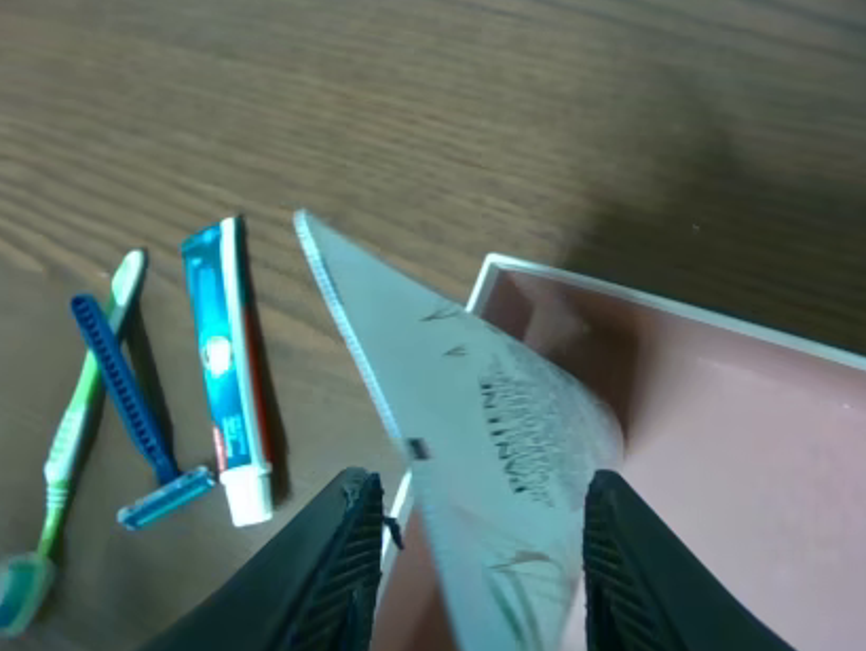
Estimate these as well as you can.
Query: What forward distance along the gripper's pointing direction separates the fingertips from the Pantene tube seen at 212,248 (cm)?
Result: 23.9 cm in the pointing direction.
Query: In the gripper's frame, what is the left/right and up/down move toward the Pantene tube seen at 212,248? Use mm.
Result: To center the Pantene tube seen at 212,248 on the tool axis, the gripper moves 131 mm left and 57 mm down.
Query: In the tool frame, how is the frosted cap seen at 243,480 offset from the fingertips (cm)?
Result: Measured from the fingertips in the gripper's own frame, the frosted cap seen at 243,480 lies 10.0 cm left, 13.2 cm down and 15.8 cm forward.
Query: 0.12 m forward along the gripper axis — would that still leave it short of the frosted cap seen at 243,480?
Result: Yes.
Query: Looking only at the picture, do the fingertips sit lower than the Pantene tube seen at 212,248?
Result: Yes.
